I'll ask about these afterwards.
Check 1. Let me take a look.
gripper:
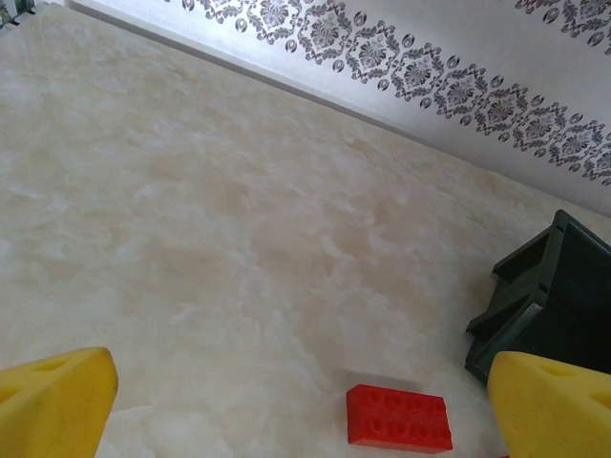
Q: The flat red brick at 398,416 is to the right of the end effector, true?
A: yes
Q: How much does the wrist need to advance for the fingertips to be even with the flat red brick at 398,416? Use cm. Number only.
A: 9.0
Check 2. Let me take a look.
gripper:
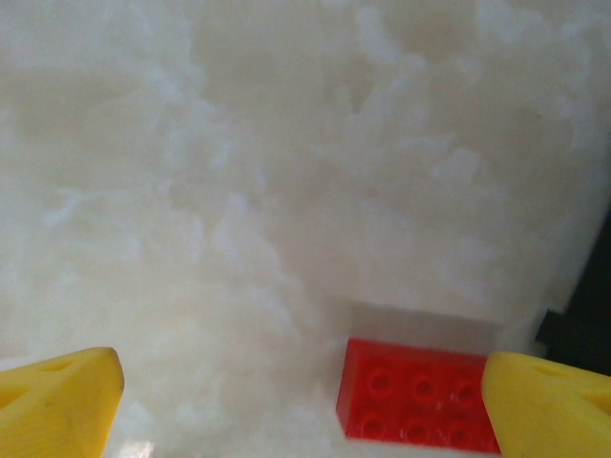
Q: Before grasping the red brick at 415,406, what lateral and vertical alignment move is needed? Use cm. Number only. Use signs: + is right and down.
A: (+4.1, +4.3)
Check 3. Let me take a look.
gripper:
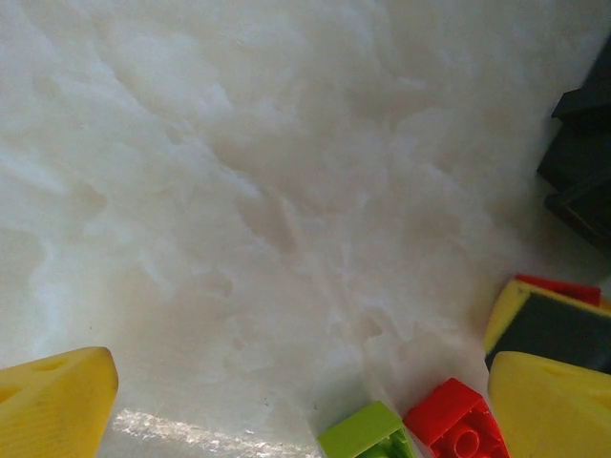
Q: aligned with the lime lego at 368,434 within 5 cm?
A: no
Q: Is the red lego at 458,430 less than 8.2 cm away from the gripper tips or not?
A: no
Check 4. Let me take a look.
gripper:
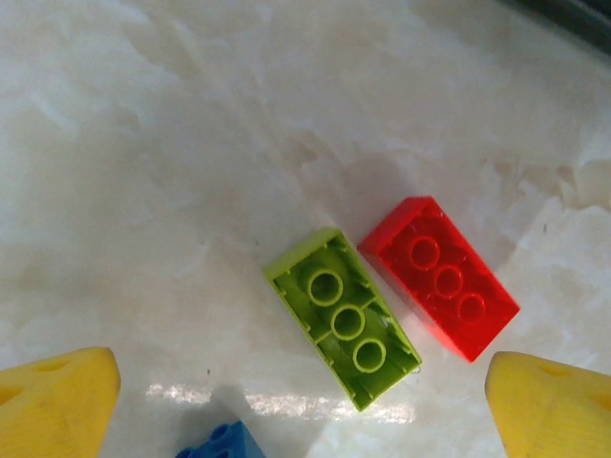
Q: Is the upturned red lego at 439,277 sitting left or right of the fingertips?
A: right
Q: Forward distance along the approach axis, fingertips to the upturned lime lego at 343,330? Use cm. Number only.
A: 4.3
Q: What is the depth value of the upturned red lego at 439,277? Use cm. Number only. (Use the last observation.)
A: 15.2
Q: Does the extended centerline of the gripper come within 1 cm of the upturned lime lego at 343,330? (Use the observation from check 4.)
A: no
